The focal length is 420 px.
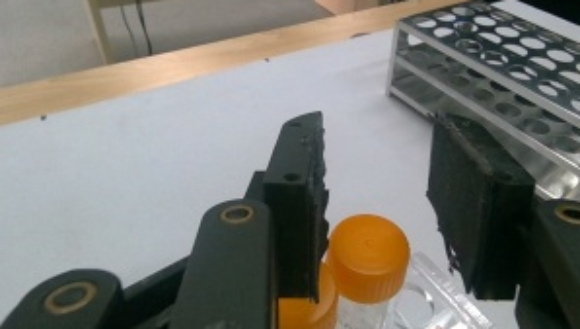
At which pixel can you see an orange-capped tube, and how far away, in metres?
(368, 257), 0.104 metres

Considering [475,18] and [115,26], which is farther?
[115,26]

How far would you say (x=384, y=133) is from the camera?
13.30 inches

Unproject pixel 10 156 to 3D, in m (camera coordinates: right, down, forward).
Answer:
(-0.196, -0.006, 0.320)

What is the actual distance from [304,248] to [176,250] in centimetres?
19.5

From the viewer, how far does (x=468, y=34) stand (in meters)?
0.310

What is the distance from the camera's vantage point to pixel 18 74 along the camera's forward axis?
1822 mm

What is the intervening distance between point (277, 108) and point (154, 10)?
2.147m

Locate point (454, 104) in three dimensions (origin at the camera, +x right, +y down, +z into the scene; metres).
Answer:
(0.129, -0.047, 0.319)

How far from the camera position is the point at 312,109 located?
36.1 cm

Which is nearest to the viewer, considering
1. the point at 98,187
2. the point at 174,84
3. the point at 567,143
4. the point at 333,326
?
the point at 333,326

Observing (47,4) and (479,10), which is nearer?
(479,10)

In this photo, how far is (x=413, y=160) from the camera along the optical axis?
0.312 m

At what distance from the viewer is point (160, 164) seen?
1.026ft

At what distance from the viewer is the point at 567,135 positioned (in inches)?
9.74

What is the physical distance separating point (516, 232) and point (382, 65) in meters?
0.371

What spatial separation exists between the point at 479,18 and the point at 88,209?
0.324m

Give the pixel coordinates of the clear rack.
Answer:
(438, 326)

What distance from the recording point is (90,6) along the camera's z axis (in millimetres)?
1435
